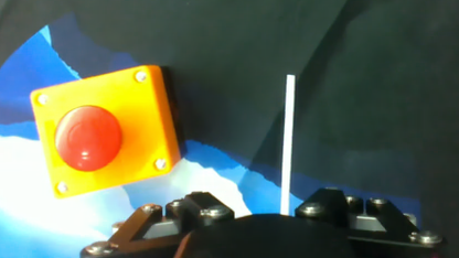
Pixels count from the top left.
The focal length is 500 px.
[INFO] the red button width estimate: 3.8 cm
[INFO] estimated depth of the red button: 29.7 cm
